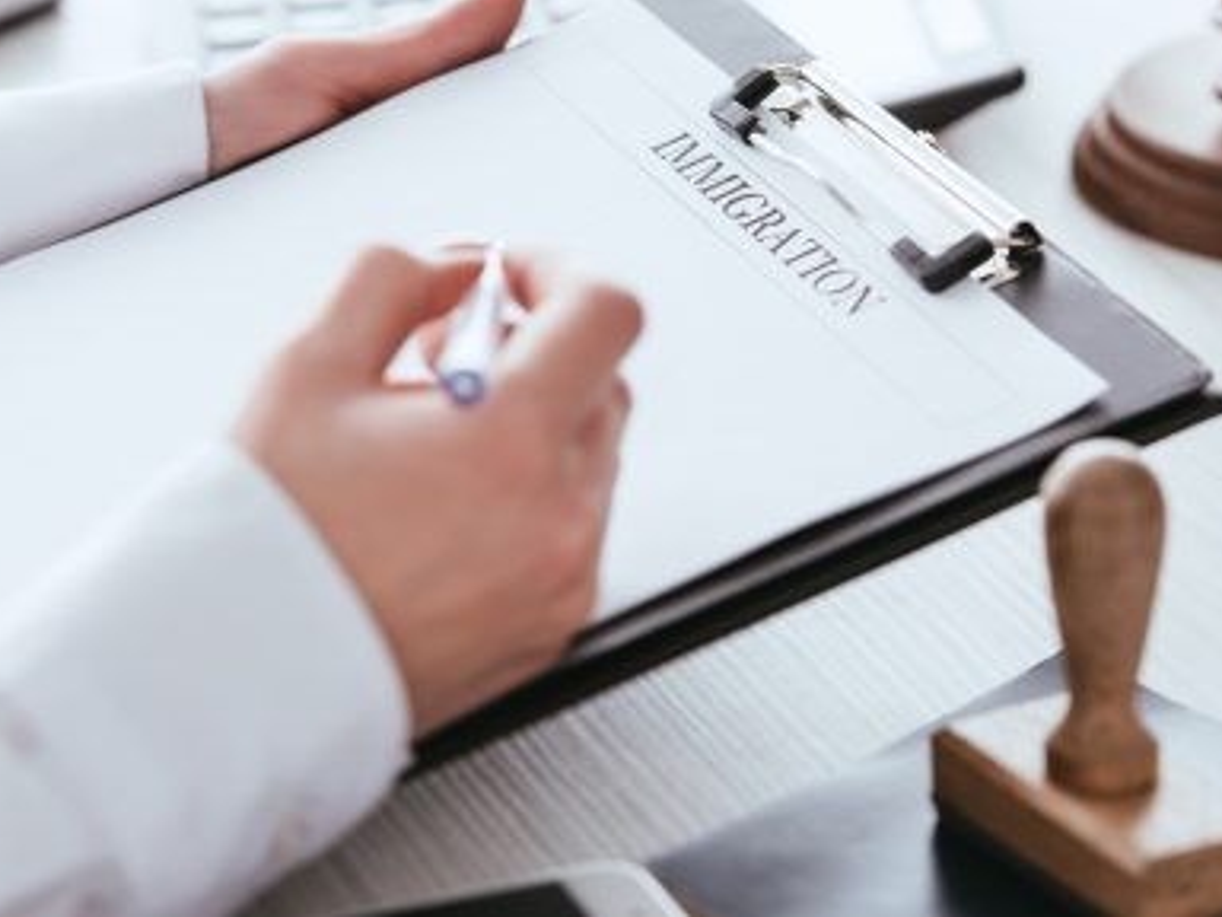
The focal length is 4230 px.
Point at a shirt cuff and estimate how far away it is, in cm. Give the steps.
Position in the image: (202, 686)
Edge pixels: (151, 488), (259, 883)
Apparent size = sqrt((259 - 151)^2 + (883 - 488)^2) = 409 px
Real size ≈ 10.2 cm
Depth = focal length * real size / apparent size = 4230 * 10.2 / 409 = 105.5 cm
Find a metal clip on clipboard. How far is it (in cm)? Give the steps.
Position in the image: (892, 148)
Edge pixels: (739, 78), (1023, 265)
Apparent size = sqrt((1023 - 739)^2 + (265 - 78)^2) = 340 px
Real size ≈ 10.0 cm
Depth = focal length * real size / apparent size = 4230 * 10.0 / 340 = 124.4 cm
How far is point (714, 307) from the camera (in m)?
1.215
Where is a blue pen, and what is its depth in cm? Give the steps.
Position in the image: (475, 335)
Edge pixels: (459, 405), (498, 243)
Apparent size = sqrt((498 - 459)^2 + (405 - 243)^2) = 167 px
Real size ≈ 4.4 cm
Depth = focal length * real size / apparent size = 4230 * 4.4 / 167 = 111.4 cm
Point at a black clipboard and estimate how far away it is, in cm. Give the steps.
Position in the image: (889, 520)
Edge pixels: (418, 768), (1061, 253)
Apparent size = sqrt((1061 - 418)^2 + (768 - 253)^2) = 824 px
Real size ≈ 22.1 cm
Depth = focal length * real size / apparent size = 4230 * 22.1 / 824 = 113.5 cm
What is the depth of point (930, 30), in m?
1.486
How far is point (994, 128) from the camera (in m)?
1.497
